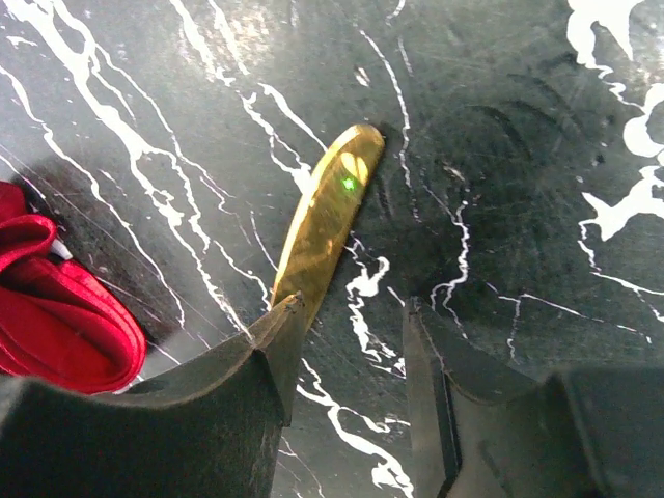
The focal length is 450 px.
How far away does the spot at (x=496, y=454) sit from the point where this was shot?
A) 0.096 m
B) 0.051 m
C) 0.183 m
B)
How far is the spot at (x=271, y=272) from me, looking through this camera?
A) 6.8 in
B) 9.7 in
A)
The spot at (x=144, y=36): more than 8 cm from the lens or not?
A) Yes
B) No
A)
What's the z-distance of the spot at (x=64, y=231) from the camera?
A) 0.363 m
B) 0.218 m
B)
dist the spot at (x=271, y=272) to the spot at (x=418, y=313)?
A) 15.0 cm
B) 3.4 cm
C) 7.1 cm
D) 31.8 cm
C)
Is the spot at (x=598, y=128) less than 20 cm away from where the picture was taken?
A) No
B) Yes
B)
